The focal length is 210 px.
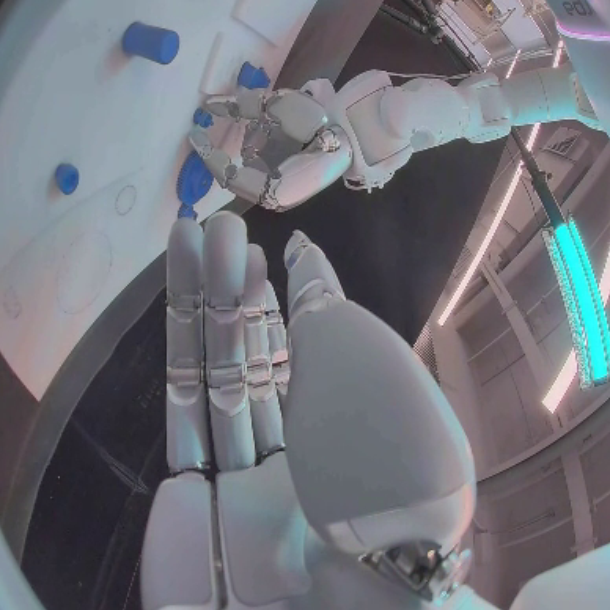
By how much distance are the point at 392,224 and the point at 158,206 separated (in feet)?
3.773

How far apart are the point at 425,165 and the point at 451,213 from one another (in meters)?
0.290

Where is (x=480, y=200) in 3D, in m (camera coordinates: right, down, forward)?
(1.114, -0.568, 1.013)

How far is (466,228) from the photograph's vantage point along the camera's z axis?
1.072m

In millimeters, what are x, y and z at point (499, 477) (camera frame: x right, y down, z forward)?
(1585, 1136, 1033)

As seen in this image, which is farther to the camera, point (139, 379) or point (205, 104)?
point (139, 379)

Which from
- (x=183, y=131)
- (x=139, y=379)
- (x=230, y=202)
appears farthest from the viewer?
(x=139, y=379)

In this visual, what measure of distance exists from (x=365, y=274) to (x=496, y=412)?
224.5cm

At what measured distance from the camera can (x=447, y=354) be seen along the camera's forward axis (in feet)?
6.235

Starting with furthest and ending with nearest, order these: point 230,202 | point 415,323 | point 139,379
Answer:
point 415,323 > point 139,379 > point 230,202

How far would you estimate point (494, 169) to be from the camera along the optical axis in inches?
36.95

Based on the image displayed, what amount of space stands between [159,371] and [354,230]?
105.4 cm

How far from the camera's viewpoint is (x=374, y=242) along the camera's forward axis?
3.742 feet

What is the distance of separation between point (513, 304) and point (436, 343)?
104.2cm

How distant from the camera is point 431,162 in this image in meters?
0.984

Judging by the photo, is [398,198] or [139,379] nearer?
[139,379]

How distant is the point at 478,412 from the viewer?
5.732 feet

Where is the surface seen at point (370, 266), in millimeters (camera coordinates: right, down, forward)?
(377, -182, 1184)

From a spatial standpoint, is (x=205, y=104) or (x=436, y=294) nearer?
(x=205, y=104)

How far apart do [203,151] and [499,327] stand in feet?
9.930

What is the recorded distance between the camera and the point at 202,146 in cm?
18.2

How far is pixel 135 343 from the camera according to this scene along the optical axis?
589 mm

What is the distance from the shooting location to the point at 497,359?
186.4 centimetres
